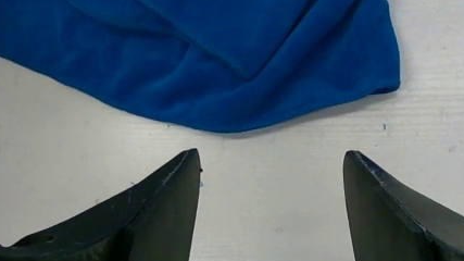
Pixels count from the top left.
fingertip advance needed to reach the blue towel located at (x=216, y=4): 141 mm.
lateral correction for the blue towel: Left.
